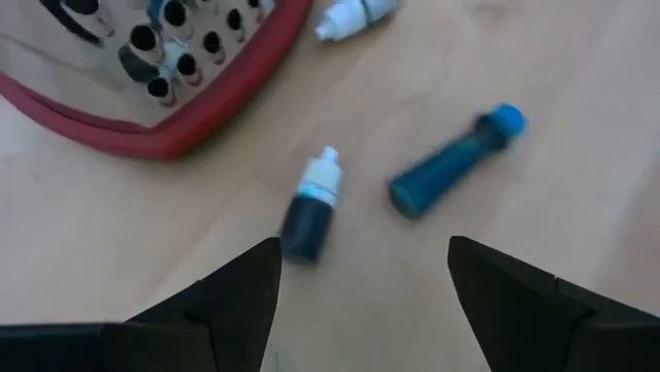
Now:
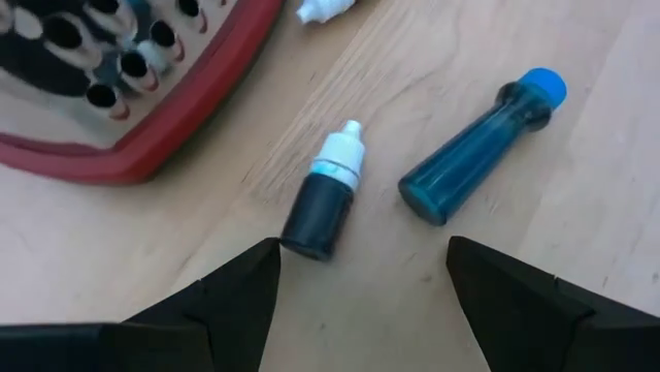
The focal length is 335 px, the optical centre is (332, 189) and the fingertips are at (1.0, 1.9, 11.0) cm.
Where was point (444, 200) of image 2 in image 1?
[422, 202]
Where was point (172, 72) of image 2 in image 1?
[213, 72]
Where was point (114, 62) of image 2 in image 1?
[173, 62]
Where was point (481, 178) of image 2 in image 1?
[451, 186]
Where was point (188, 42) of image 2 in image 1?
[228, 50]
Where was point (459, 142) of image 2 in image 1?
[437, 157]
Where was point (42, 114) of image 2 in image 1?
[110, 96]
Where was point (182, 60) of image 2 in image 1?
[221, 63]
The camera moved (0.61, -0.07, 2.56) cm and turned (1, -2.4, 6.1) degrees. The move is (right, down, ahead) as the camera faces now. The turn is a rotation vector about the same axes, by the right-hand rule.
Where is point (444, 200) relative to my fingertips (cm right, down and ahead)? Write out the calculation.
Same point in image 1: (422, 202)
Lens distortion: small
Without the rotation = (422, 202) rotated by (-1, 2.4, -6.1) degrees = (438, 198)
Disparity in x = 438 - 444 = -6 px, too small to triangulate
Estimated depth: about 10.2 cm
Right of the camera = (x - centre x) * depth / focal length = (444 - 332) * 10.2 / 335 = 3.4 cm
Down from the camera = (y - centre y) * depth / focal length = (200 - 189) * 10.2 / 335 = 0.3 cm
From the fingertips = (right, down, depth) - fingertips = (3.4, 0.3, 10.2) - (1.0, 1.9, 11.0) = (2.4, -1.6, -0.8) cm
If I closed now, would that point be between the fingertips? maybe
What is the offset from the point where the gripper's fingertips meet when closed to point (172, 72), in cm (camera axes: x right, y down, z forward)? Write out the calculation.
Same point in image 1: (213, 72)
Lens distortion: small
Without the rotation = (213, 72) rotated by (-1, 2.4, -6.1) degrees = (218, 92)
Disparity in x = 218 - 172 = 46 px
Pixels from centre = 218 - 332 = -114 px
Depth = (focal length * move right - pixels from centre * move ahead) / disparity = (335 * 0.61 - (-114) * 2.56) / 46 = (204.35 - (-291.84)) / 46 = 496.19 / 46 = 10.8 cm
Right of the camera = (x - centre x) * depth / focal length = (172 - 332) * 10.8 / 335 = -5.2 cm
Down from the camera = (y - centre y) * depth / focal length = (72 - 189) * 10.8 / 335 = -3.8 cm
From the fingertips = (right, down, depth) - fingertips = (-5.2, -3.8, 10.8) - (1.0, 1.9, 11.0) = (-6.2, -5.7, -0.2) cm
If I closed now, would that point be between the fingertips? no
